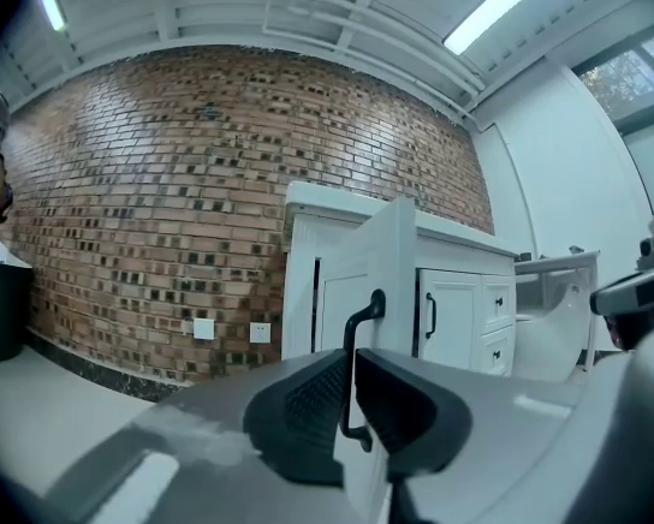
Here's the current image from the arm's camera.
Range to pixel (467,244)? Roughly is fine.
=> About 508 mm from the camera.
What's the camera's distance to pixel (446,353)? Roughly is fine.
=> About 453 mm.
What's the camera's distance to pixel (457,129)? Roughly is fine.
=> I'd estimate 1492 mm.
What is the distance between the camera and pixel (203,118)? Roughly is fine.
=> The depth is 768 mm.
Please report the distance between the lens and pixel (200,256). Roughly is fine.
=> 716 mm from the camera.
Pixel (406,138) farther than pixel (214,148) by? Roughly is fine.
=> That's about 384 mm.
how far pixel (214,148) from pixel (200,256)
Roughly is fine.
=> Estimated: 569 mm.
